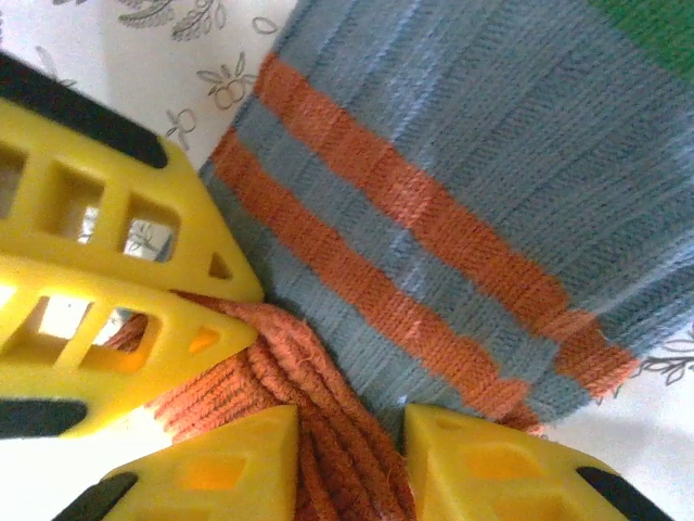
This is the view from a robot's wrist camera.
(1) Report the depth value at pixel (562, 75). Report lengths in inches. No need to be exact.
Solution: approx. 3 inches
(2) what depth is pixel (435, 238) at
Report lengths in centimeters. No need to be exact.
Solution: approx. 8 centimeters
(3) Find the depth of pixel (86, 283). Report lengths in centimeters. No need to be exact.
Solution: approx. 6 centimeters
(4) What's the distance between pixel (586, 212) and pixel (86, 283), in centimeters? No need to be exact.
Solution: approx. 8 centimeters
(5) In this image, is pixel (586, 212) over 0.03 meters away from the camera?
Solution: yep
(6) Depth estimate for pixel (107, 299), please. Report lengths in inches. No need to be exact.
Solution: approx. 3 inches
